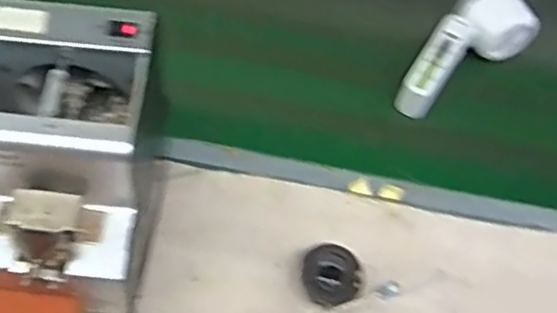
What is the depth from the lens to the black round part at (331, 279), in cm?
51.8
